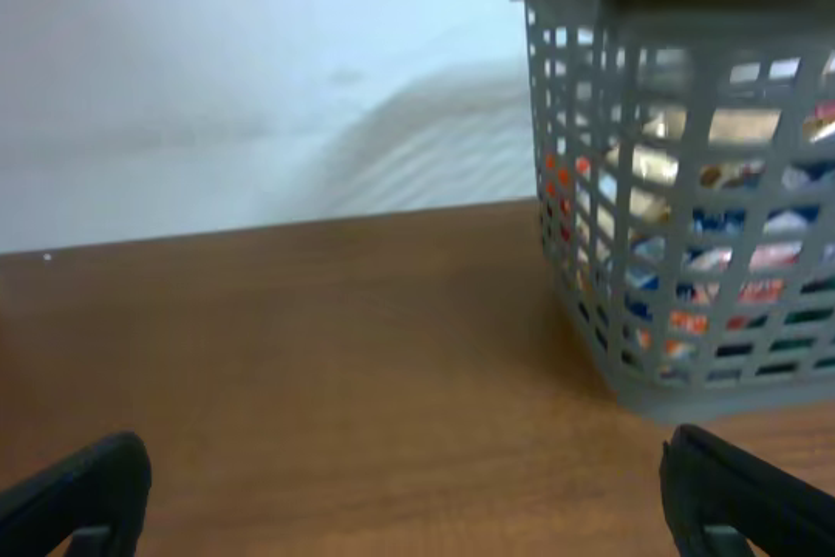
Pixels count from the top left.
### Horizontally speaking, is the container at (729, 232) right of the tool tip?
(A) Yes (B) No
A

### How far is it, along the gripper's heading, from the fingertips to the container at (729, 232)?
(A) 0.282 meters (B) 0.160 meters (C) 0.496 meters
B

